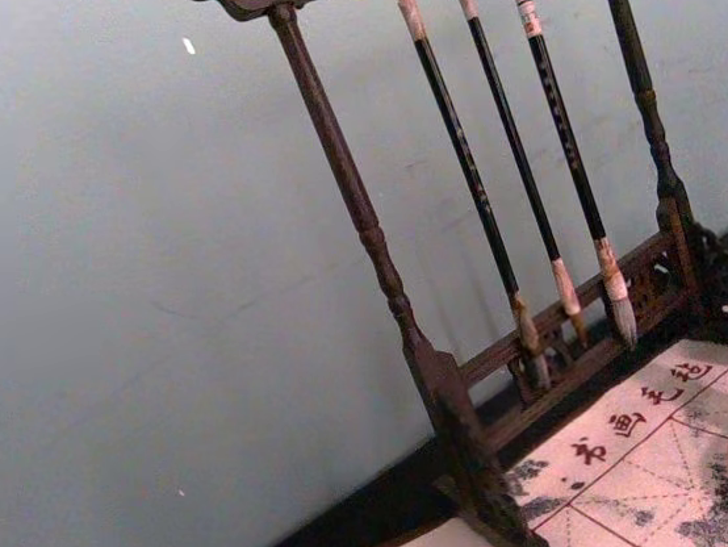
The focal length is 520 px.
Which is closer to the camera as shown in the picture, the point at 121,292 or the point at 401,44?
the point at 121,292

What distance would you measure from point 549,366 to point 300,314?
0.578 feet

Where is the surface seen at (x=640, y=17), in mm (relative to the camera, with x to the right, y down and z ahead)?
(234, -216, 435)

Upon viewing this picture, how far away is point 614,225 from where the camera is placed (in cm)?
47.2

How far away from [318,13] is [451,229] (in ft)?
0.61

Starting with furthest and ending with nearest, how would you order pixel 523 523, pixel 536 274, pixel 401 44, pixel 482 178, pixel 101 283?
1. pixel 536 274
2. pixel 482 178
3. pixel 401 44
4. pixel 101 283
5. pixel 523 523

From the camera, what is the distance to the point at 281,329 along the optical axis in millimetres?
378

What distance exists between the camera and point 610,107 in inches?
17.50

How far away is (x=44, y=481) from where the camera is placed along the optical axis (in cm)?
34.1

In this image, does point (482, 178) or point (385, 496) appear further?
point (482, 178)

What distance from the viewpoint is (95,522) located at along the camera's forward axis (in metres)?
0.36

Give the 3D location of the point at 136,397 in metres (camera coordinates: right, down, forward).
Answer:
(-0.156, 0.085, 0.351)

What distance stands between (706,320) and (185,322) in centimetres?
34.6

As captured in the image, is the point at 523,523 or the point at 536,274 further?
the point at 536,274

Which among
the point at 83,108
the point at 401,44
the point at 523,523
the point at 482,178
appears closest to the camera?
the point at 523,523

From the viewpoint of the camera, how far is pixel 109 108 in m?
0.31

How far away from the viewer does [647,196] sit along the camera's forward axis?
1.578 ft

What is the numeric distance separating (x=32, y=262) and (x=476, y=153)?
1.048ft

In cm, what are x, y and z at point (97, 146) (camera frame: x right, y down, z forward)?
(-16.3, -7.8, 31.1)

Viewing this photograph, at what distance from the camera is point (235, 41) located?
32.6 centimetres

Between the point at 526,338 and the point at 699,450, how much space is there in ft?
0.33

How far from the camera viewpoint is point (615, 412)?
30.5 centimetres

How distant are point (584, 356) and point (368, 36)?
0.25 metres
